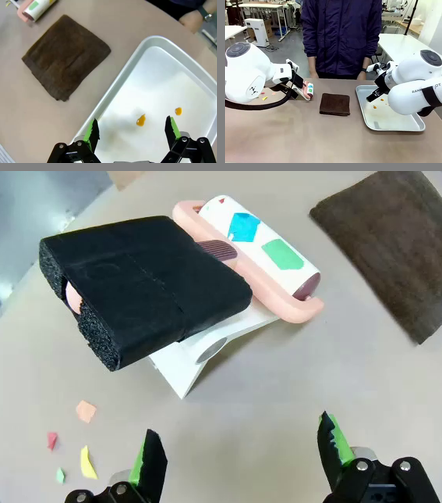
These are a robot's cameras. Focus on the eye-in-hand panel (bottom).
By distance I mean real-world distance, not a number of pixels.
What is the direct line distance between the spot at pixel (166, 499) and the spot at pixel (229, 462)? 7.3 centimetres
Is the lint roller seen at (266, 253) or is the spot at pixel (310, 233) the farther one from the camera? the spot at pixel (310, 233)
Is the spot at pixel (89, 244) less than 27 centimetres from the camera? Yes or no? yes
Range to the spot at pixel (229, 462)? 22.8 centimetres
